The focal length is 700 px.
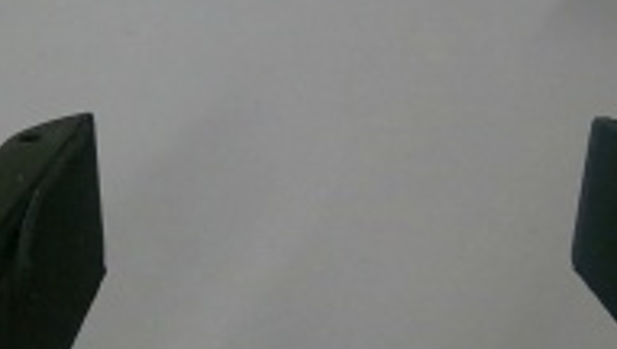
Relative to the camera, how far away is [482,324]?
214 millimetres

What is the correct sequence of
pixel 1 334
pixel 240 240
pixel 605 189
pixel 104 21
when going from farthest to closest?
1. pixel 104 21
2. pixel 240 240
3. pixel 605 189
4. pixel 1 334

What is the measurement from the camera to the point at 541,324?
0.716 feet

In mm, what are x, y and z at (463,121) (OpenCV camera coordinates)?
(54, -19, 248)

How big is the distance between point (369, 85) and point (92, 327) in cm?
12.2

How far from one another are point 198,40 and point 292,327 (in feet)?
0.334

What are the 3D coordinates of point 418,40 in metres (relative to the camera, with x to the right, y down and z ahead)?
(0.040, -0.050, 0.260)

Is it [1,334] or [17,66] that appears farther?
[17,66]

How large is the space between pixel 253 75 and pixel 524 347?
0.394 feet

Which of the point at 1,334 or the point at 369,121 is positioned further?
the point at 369,121

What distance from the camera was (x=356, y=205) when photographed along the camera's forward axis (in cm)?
22.2

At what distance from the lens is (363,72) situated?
247 millimetres

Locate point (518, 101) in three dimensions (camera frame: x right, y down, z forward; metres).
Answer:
(0.076, -0.026, 0.258)

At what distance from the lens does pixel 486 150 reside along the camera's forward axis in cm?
24.4

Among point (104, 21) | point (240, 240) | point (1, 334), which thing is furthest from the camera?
point (104, 21)

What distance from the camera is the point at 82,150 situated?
0.091m

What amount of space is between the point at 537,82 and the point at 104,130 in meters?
0.158

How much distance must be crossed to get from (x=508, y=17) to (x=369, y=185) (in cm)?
10.1

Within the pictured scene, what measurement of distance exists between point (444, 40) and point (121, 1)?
118 mm

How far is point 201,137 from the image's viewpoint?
0.220 metres

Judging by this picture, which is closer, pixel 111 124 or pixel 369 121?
pixel 111 124

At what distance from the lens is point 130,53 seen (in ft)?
0.748

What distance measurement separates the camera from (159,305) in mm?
193
